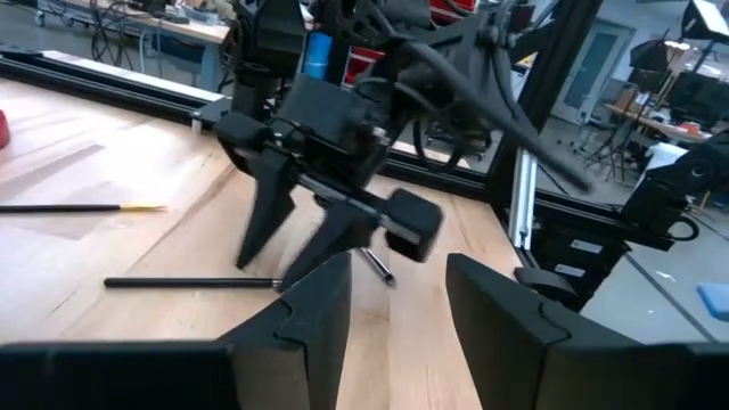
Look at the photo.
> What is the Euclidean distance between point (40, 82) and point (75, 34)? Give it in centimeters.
420.5 cm
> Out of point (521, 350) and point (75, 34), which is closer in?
Point (521, 350)
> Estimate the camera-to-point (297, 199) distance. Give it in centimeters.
39.6 cm
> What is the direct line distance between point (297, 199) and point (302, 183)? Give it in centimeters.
12.1 cm
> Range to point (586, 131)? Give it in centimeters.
457.0 cm
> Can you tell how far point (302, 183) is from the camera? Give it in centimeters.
27.8 cm
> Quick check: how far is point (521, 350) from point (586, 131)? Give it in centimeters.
534.4 cm
